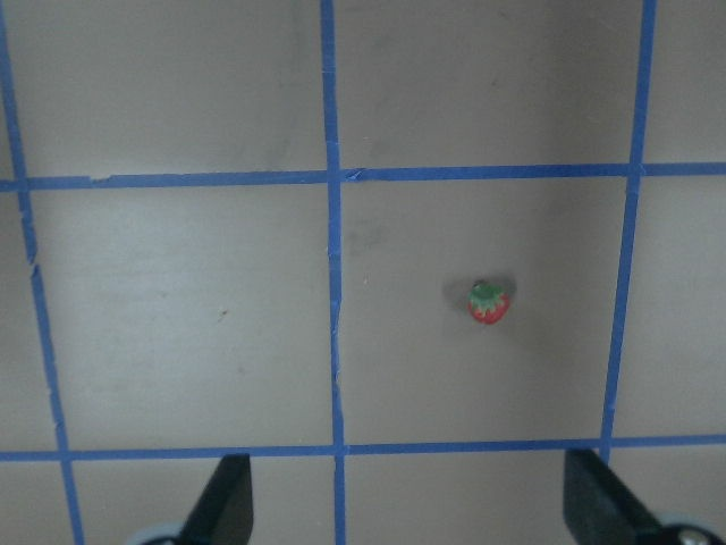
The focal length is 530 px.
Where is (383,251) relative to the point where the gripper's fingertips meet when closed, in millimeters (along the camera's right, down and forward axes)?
(4, -77, 267)

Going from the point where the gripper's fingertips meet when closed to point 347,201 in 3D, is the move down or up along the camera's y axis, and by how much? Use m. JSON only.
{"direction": "up", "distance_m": 0.116}

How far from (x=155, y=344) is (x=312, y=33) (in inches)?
11.01

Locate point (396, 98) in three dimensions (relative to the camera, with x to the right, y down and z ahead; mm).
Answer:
(24, -134, 400)

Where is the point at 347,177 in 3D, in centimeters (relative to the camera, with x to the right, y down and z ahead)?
(-1.3, -7.6, 41.3)

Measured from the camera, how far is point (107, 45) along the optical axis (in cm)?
38.9

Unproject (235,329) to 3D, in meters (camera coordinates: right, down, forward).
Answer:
(-0.108, 0.046, 0.441)

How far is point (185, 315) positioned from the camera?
438 mm

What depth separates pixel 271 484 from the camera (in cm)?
47.5

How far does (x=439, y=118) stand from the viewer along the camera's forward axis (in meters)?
0.40

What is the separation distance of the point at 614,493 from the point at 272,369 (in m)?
0.36

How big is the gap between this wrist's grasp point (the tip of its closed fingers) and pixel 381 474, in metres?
0.34

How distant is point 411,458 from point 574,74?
345mm

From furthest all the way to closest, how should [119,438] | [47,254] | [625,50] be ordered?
[119,438] → [47,254] → [625,50]

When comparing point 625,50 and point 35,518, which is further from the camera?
point 35,518

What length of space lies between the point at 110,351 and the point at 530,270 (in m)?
0.36

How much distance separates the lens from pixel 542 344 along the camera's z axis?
1.468 ft

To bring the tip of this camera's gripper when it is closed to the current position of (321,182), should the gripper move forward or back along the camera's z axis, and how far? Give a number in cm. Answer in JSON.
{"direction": "forward", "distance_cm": 25.4}

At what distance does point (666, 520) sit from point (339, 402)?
1.077 feet

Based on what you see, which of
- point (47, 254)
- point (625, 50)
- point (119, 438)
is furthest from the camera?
point (119, 438)

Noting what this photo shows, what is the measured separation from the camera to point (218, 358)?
1.466ft

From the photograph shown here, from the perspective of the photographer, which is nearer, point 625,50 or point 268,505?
point 625,50

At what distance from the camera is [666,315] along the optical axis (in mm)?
442

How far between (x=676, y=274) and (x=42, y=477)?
1.900ft

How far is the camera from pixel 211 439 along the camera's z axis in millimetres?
464

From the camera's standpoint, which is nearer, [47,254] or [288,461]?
[47,254]

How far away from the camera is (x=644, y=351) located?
17.69 inches
